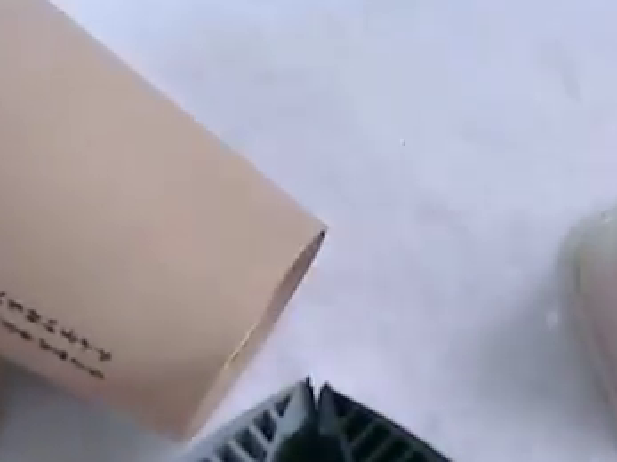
[INFO] lens-to-point (443, 246) distance: 18.7 cm
[INFO] lens-to-cup @ (24, 180) distance: 13.6 cm
[INFO] lens-to-point (105, 272) distance: 13.6 cm
[INFO] lens-to-point (344, 340) distance: 18.5 cm
[INFO] lens-to-point (550, 395) distance: 18.0 cm
[INFO] lens-to-point (502, 175) distance: 19.0 cm
[INFO] the cup @ (24, 180)–point (614, 210) distance: 12.5 cm
[INFO] depth of point (66, 274): 13.6 cm
